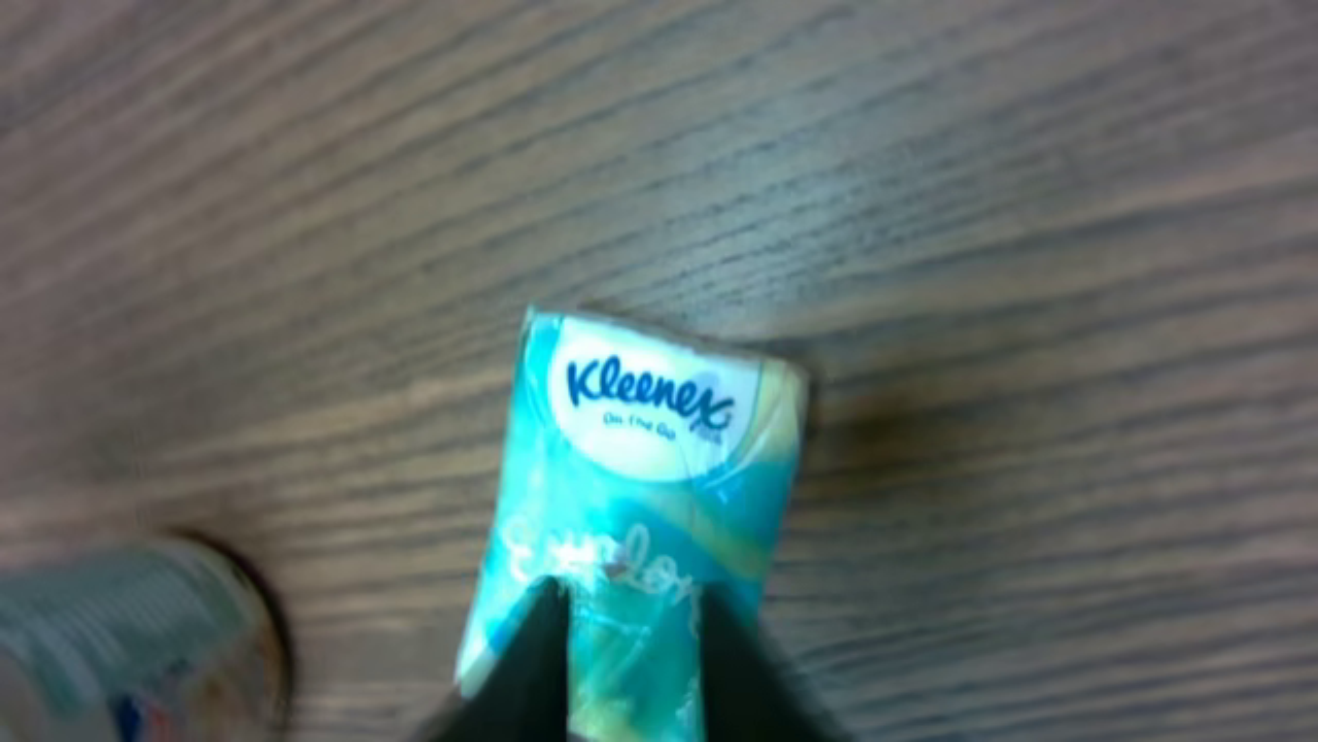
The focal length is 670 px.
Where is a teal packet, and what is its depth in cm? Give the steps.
Location: (651, 446)
Opposite edges: (498, 509), (769, 563)
Span in pixels = √((769 - 498)² + (563 - 509)²) = 276 px
Physical span ≈ 4.9 cm
Distance from the camera = focal length · physical span / span in pixels = 670 · 4.9 / 276 = 11.9 cm
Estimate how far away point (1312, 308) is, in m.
0.115
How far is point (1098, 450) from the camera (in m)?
0.124
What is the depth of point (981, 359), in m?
0.127
